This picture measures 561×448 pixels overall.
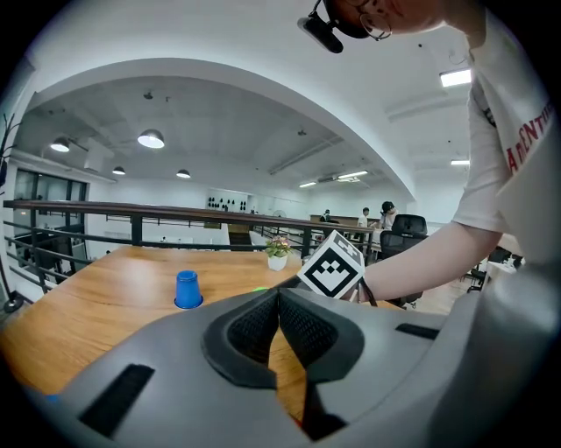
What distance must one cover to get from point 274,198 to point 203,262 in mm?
4848

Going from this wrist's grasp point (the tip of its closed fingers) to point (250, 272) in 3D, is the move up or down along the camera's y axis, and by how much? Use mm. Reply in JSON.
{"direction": "down", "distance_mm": 141}

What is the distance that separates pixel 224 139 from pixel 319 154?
3067 millimetres

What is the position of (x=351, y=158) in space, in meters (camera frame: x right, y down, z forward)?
(2.379, -2.147, 3.715)

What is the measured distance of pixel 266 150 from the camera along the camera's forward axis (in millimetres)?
4152

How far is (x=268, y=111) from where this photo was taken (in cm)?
244.0

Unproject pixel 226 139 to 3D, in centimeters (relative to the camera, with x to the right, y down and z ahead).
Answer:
(-164.2, -271.7, 362.8)

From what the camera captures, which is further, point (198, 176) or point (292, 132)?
point (198, 176)

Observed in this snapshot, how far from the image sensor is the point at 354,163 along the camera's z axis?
3.927 metres

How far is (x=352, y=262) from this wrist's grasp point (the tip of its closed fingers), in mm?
91

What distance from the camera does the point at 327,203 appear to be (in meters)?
5.370

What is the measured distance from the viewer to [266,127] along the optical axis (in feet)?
9.849

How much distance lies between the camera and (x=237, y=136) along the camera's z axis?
11.466 feet

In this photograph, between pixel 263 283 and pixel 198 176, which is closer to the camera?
pixel 263 283

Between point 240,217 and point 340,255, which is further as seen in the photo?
point 240,217

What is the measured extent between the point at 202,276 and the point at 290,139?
4.069 m

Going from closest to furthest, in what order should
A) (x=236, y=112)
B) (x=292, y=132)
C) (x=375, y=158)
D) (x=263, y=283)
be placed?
1. (x=263, y=283)
2. (x=375, y=158)
3. (x=236, y=112)
4. (x=292, y=132)

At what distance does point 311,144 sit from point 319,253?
4.287 metres

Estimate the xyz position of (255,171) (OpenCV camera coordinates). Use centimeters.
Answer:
(-98.1, -227.9, 541.7)

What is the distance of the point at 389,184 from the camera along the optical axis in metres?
3.788

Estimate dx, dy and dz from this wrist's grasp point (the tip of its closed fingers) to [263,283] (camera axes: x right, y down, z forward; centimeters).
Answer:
(-6.0, 15.4, 32.9)

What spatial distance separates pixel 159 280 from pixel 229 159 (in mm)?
5607

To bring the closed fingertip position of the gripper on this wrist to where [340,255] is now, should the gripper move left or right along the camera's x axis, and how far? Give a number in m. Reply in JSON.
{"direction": "right", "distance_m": 0.069}

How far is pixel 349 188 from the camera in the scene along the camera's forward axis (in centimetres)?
480.0

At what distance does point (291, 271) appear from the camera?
580 mm

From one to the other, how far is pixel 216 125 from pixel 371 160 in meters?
3.811

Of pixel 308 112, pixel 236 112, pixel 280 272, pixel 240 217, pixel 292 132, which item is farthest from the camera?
pixel 292 132
